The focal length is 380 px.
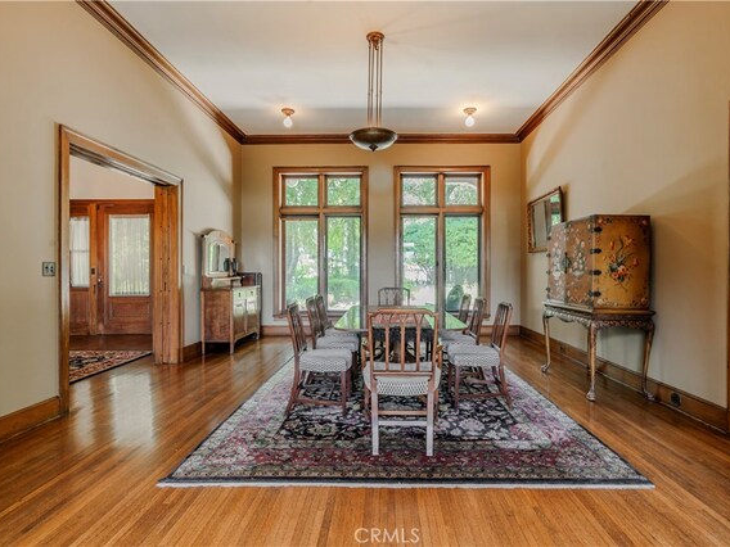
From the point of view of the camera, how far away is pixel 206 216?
5571mm

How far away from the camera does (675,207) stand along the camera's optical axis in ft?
9.99

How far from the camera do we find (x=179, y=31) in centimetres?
376

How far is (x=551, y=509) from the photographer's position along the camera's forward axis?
1.80 m

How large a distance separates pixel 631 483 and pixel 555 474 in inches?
14.7

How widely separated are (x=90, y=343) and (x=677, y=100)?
7907 mm

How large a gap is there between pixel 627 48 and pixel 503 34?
47.1 inches

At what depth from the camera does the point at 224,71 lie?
14.9ft

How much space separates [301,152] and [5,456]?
5557mm

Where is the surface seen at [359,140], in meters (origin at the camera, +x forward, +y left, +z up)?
(3.88, 0.05, 1.36)

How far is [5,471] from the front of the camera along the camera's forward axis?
220cm

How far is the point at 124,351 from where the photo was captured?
550 cm

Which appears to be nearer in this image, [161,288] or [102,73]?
[102,73]

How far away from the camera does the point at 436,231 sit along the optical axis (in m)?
6.73

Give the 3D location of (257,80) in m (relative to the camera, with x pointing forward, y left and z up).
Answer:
(4.74, 1.32, 2.39)

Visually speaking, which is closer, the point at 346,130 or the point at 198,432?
the point at 198,432

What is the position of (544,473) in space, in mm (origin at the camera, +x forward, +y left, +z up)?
(2106, -1009, -1122)

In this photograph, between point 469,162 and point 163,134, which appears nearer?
point 163,134

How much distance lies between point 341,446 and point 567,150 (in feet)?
14.9

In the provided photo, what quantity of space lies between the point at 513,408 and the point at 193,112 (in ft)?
17.1

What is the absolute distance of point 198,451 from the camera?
7.99ft

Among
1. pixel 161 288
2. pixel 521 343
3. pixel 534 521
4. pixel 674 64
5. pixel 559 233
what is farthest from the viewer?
pixel 521 343

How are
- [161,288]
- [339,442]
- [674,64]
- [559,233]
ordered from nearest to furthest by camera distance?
1. [339,442]
2. [674,64]
3. [559,233]
4. [161,288]
